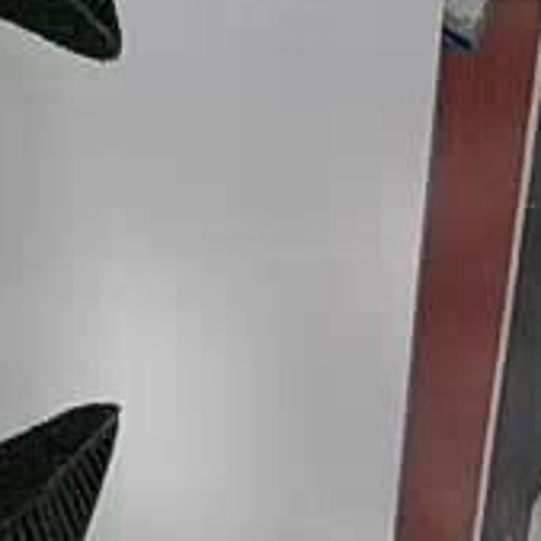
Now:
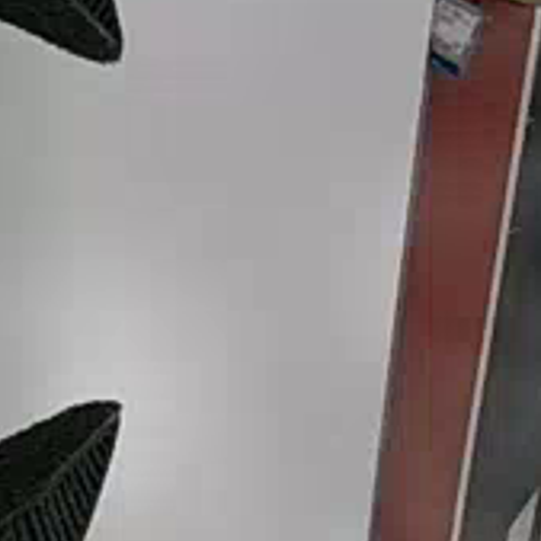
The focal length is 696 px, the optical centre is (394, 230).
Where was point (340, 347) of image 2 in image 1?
[366, 308]
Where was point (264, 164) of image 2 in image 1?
[286, 123]
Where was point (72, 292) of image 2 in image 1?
[106, 246]
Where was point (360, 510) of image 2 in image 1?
[388, 472]
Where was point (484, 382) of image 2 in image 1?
[505, 360]
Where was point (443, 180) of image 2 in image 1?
[458, 158]
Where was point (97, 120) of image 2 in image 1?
[125, 75]
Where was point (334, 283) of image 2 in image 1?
[358, 244]
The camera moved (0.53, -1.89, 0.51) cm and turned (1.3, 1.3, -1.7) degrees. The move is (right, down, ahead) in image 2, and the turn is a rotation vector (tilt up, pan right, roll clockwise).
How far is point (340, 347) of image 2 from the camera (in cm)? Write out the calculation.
Same point in image 1: (366, 308)
Lens distortion: small
Corrected for the turn = (366, 308) rotated by (-1.3, -1.3, 1.7) degrees = (348, 323)
Shift in y = 323 − 347 = -24 px
Pixels from centre = 323 − 230 = 93 px
Depth = (focal length × move down − pixels from centre × move ahead) ÷ shift = (696 × (-1.89) − 93 × 0.51) ÷ (-24) = (-1315.44 − 47.43) ÷ (-24) = -1362.87 ÷ (-24) = 56.8 cm
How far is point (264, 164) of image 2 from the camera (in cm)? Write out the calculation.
Same point in image 1: (286, 123)
Lens distortion: small
Corrected for the turn = (286, 123) rotated by (-1.3, -1.3, 1.7) degrees = (273, 135)
Shift in y = 135 − 164 = -29 px
Pixels from centre = 135 − 230 = -95 px
Depth = (focal length × move down − pixels from centre × move ahead) ÷ shift = (696 × (-1.89) − (-95) × 0.51) ÷ (-29) = (-1315.44 − (-48.45)) ÷ (-29) = -1266.99 ÷ (-29) = 43.7 cm
